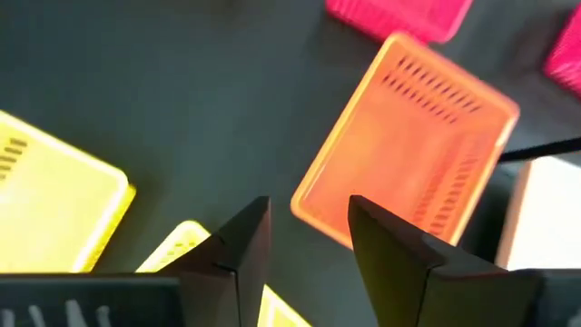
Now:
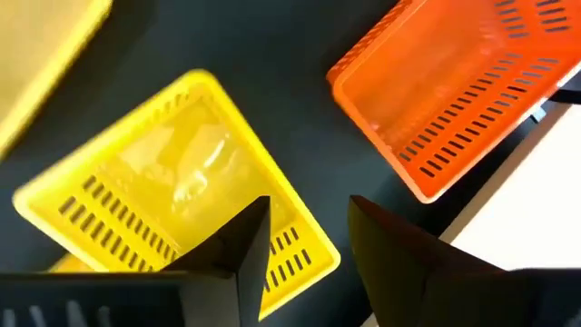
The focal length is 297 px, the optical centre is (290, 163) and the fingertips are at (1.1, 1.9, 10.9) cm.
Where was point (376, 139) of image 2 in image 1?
[342, 237]
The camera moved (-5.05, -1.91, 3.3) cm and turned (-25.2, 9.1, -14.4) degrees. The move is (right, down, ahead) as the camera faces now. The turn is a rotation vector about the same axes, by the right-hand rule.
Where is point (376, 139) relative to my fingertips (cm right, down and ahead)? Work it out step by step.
Same point in image 1: (342, 237)
Lens distortion: small
Corrected for the turn = (342, 237) rotated by (25.2, -9.1, 14.4) degrees = (291, 110)
Parallax in x = 291 - 376 = -85 px
Pixels from centre = 291 - 290 = 1 px
Depth = (focal length * move right - pixels from centre * move ahead) / parallax = (297 * (-5.05) - 1 * 3.3) / (-85) = (-1499.85 - 3.3) / (-85) = -1503.15 / (-85) = 17.7 cm
Right of the camera = (x - centre x) * depth / focal length = (376 - 290) * 17.7 / 297 = 5.1 cm
Down from the camera = (y - centre y) * depth / focal length = (139 - 163) * 17.7 / 297 = -1.4 cm
Offset = (right, down, depth) - fingertips = (5.1, -1.4, 17.7) - (1.1, 1.9, 10.9) = (4.0, -3.3, 6.8) cm
Would closing now pinch that exact spot? no
